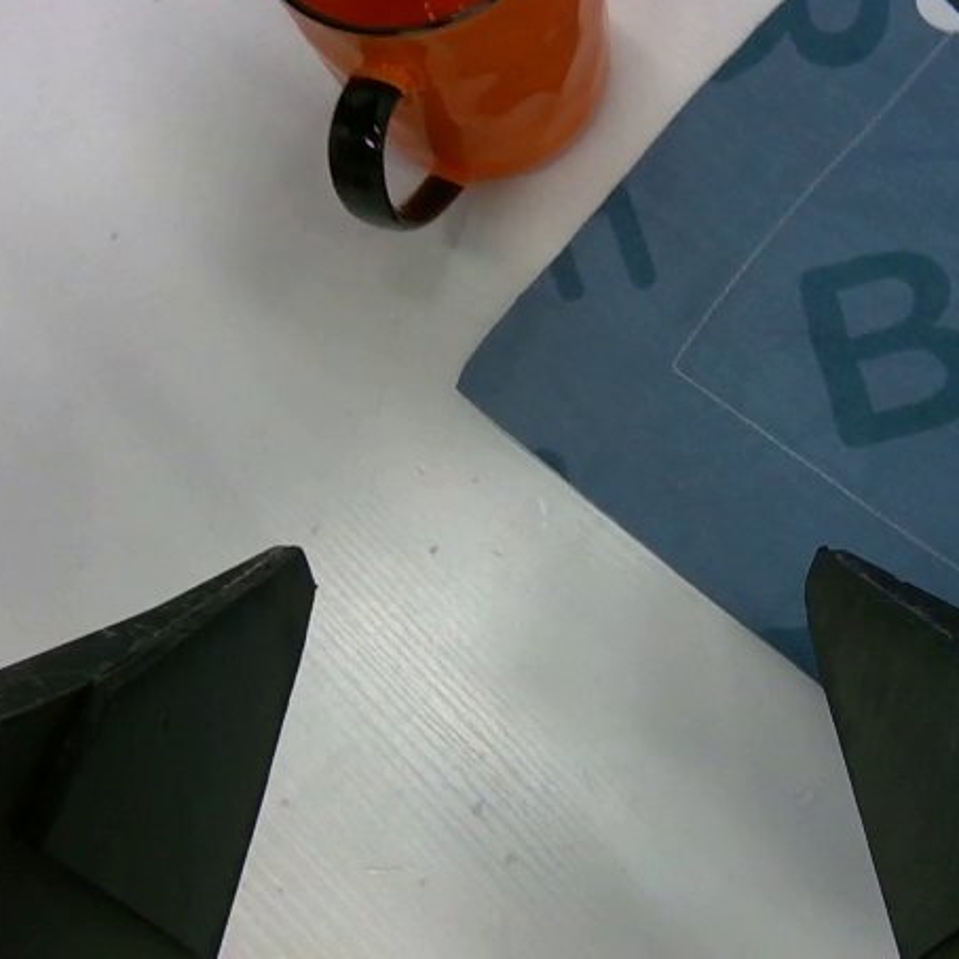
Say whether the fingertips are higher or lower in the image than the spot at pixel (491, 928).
Higher.
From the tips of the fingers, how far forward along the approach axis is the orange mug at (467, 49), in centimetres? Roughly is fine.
12 centimetres.
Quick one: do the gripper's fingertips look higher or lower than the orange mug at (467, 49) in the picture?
Lower.
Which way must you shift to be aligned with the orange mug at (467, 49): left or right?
Left.
